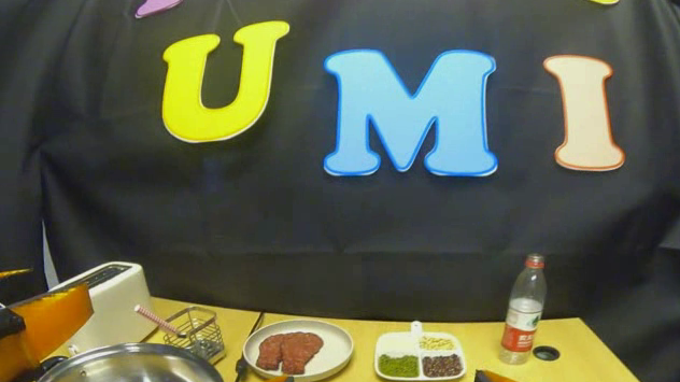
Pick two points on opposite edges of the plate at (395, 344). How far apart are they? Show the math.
Real size ~ 16.7 cm
Opposite edges: (374, 352), (463, 352)
Size in pixels = 463 - 374 = 89 px
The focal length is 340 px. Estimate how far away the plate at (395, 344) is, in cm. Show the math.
Distance = focal length * real size / size in pixels = 340 * 16.7 / 89 = 63.8 cm
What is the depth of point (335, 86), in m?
0.674
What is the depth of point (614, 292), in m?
0.697
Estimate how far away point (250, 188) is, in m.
0.732
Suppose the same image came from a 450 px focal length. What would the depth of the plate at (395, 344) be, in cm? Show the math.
Distance = focal length * real size / size in pixels = 450 * 16.7 / 89 = 84.4 cm
